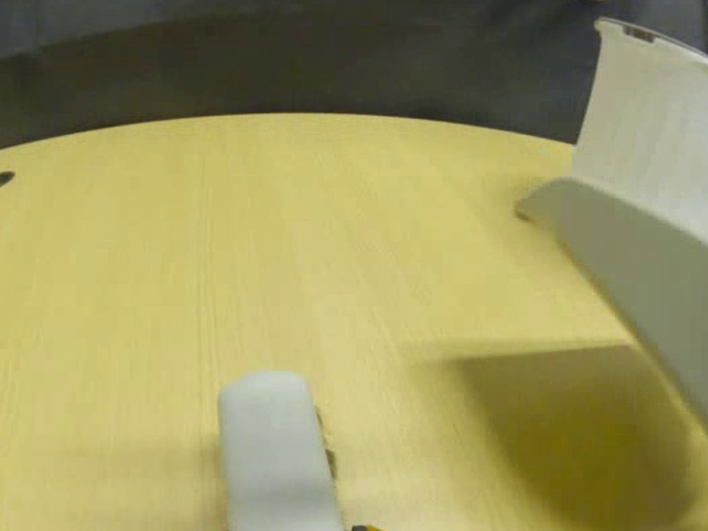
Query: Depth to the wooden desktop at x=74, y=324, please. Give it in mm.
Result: 225
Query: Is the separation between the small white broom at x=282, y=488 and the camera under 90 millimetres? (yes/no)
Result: No
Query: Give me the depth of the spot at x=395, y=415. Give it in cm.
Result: 21.0
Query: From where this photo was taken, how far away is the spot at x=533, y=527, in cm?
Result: 16.2
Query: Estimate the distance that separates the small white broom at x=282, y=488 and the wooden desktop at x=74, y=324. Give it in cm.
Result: 19.2
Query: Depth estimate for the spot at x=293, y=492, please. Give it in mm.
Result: 115
